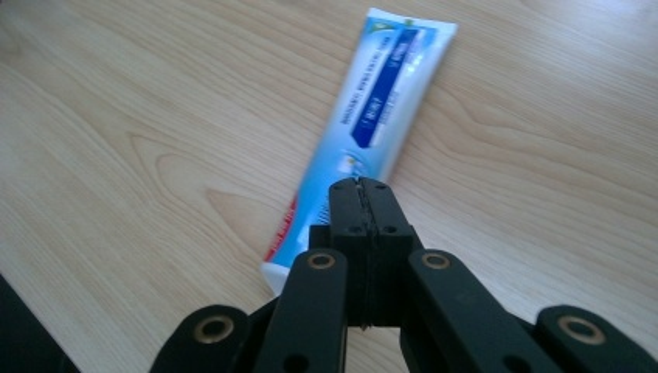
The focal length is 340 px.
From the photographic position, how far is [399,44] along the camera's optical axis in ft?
0.663

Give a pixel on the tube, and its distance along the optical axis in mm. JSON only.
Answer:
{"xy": [376, 117], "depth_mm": 168}

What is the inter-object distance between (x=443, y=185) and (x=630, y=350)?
0.442 ft

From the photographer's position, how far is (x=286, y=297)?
0.195 ft

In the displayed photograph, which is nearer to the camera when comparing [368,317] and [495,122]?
[368,317]

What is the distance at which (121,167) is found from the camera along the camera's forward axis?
206mm

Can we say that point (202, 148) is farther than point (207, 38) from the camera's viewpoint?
No

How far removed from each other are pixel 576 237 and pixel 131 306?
0.735 ft

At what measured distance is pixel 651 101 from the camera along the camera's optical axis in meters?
0.191

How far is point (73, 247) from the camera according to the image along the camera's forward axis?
186mm

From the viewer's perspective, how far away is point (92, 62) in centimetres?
24.8

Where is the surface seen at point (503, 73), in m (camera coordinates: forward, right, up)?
(0.209, 0.109, 0.070)

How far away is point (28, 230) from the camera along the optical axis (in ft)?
0.633

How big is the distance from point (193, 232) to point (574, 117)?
0.736ft

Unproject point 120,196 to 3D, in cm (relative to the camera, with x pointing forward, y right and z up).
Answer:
(19.7, -12.2, -0.6)

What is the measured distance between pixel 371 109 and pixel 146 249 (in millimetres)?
141

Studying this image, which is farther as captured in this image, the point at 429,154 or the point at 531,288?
the point at 429,154

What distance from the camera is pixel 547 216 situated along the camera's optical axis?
16.9 cm
